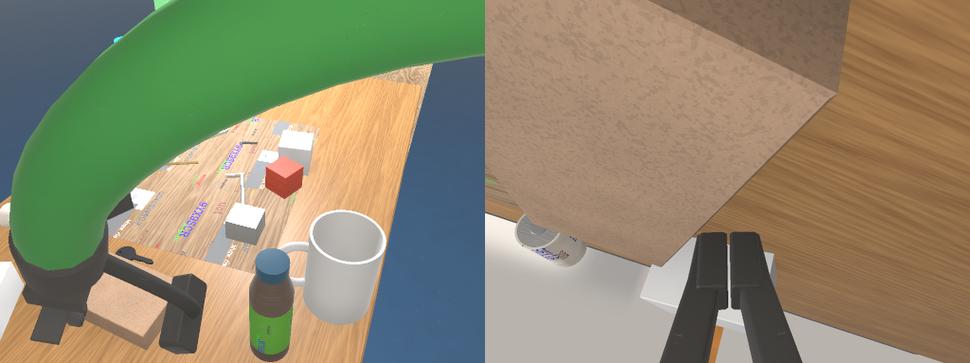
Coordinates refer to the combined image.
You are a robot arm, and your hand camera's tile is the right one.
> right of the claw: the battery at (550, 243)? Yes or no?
no
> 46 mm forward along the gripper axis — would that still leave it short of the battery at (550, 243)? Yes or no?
yes
